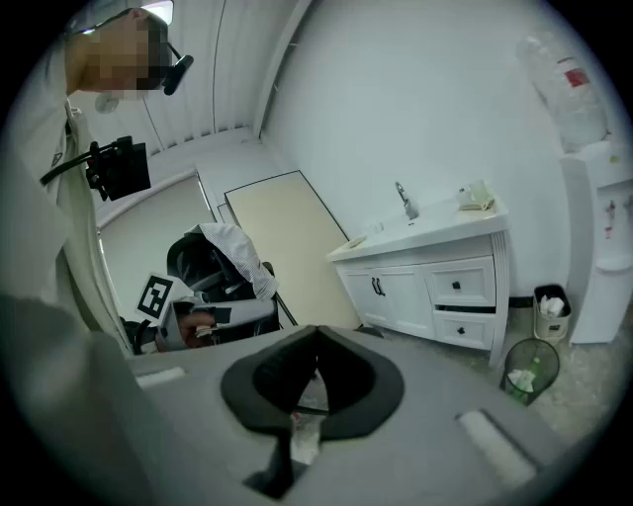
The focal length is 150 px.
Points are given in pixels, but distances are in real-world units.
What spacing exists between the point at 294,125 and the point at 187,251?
1661mm

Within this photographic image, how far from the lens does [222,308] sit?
16.3cm

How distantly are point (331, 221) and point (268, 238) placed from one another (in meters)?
0.690

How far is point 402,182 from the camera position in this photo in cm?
86.1

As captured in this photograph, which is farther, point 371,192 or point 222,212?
point 222,212

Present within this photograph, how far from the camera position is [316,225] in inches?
58.86

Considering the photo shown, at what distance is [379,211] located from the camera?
112.1 centimetres

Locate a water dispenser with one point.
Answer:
[603,258]

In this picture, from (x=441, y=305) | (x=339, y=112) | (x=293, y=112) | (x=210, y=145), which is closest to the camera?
(x=441, y=305)

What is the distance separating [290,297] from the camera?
3.854 ft

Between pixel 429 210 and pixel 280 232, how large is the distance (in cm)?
117.8

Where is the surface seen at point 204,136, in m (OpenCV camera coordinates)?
(-1.515, -1.518, 1.407)

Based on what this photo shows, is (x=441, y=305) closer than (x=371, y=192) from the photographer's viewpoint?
Yes

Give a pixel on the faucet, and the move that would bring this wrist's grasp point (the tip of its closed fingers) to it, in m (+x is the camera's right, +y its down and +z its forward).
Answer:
[407,205], offset (0.562, -0.334, 0.713)

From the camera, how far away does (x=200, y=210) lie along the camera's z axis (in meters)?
1.536

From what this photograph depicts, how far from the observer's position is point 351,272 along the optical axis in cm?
97.1

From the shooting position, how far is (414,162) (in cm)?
73.1

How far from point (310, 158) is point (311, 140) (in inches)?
7.28

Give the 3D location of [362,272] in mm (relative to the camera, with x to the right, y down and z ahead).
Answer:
(272, 133, 887)
